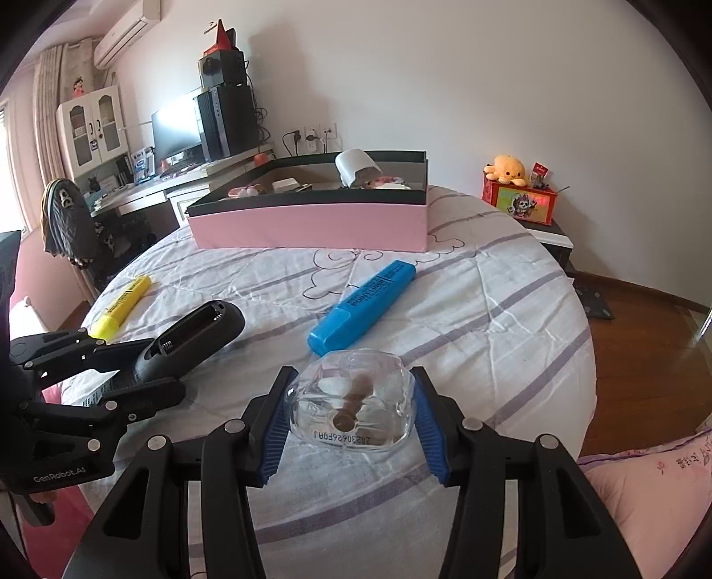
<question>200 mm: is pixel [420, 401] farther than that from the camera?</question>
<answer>no</answer>
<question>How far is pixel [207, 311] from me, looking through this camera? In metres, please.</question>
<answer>0.167 m, roughly.</answer>
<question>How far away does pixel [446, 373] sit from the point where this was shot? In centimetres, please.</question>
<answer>It's about 14.1 cm away.</answer>
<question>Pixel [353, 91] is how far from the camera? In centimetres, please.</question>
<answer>Maybe 102.1 cm.</answer>
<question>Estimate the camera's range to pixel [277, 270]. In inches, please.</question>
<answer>I'd say 9.7 in.</answer>
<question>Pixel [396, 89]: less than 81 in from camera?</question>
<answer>yes</answer>
